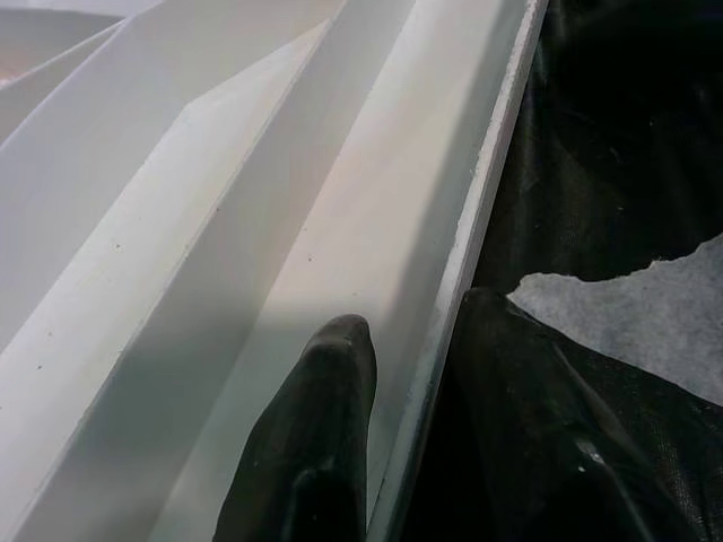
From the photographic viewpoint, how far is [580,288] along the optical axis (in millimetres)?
115

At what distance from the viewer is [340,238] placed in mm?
146

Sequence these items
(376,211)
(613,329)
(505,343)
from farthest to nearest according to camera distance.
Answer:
1. (376,211)
2. (613,329)
3. (505,343)

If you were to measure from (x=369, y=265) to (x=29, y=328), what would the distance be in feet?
0.462

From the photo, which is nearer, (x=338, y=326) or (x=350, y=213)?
(x=338, y=326)

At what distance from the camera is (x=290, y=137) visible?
0.152 meters

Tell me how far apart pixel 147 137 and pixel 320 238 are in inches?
5.18

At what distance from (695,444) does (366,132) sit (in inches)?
5.28

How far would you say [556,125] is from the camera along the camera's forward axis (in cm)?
15.2

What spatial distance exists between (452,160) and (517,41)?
5.0 cm

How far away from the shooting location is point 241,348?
0.431ft

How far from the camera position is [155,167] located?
218mm

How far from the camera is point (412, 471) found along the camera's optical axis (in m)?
0.080

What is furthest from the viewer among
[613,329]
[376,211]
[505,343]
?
[376,211]

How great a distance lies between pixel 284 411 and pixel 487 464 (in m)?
0.032

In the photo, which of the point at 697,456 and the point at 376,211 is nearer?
the point at 697,456

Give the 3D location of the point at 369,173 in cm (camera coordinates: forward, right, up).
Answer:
(15.9, 0.1, 3.3)

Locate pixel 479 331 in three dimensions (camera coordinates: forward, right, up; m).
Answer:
(0.082, 0.020, -0.011)

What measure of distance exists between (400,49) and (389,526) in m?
0.178

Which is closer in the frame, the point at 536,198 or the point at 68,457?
the point at 68,457

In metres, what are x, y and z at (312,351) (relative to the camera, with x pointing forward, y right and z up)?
(0.077, -0.009, -0.014)

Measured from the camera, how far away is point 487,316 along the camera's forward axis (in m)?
0.083

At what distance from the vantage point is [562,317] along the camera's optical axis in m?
0.111
